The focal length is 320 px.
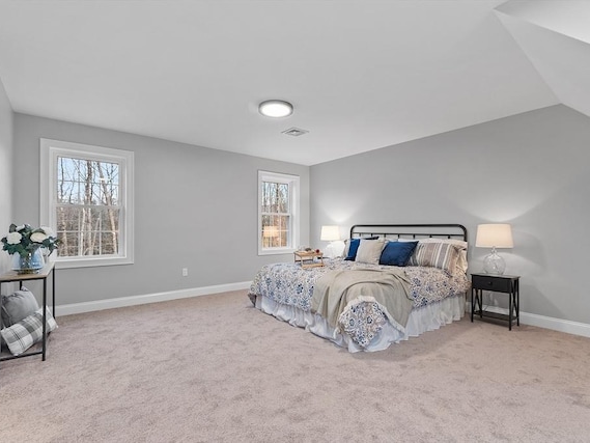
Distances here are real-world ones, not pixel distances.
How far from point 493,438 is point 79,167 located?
17.1 feet

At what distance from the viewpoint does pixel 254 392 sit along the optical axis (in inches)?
86.8

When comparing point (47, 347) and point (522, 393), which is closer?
point (522, 393)

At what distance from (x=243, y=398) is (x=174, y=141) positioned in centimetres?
416

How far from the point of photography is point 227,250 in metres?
5.69

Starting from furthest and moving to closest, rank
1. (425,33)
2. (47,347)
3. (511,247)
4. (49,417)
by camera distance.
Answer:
(511,247) → (47,347) → (425,33) → (49,417)

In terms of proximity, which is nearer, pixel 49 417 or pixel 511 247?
pixel 49 417

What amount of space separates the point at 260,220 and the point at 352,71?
12.3 ft

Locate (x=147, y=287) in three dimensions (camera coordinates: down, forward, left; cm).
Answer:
(101, 479, 223)

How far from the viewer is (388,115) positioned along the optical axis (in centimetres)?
396

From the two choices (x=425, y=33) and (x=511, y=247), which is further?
(x=511, y=247)

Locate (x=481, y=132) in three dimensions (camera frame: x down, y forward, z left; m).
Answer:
(-1.19, 4.26, -2.48)

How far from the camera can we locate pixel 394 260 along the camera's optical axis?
434cm

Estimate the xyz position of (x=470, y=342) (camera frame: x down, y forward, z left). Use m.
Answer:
(1.21, 3.19, -1.75)

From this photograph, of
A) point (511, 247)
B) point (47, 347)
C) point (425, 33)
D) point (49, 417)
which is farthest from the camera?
point (511, 247)

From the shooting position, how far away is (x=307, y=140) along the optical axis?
5.03 m

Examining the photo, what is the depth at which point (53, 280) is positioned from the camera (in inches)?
143

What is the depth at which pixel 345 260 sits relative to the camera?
16.2 ft

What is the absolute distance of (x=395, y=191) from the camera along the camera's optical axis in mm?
5305

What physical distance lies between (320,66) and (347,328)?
7.68 feet

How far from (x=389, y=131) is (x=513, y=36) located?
2281 millimetres

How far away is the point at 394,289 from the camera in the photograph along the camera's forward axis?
3.19 metres

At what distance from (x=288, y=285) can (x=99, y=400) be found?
2153mm
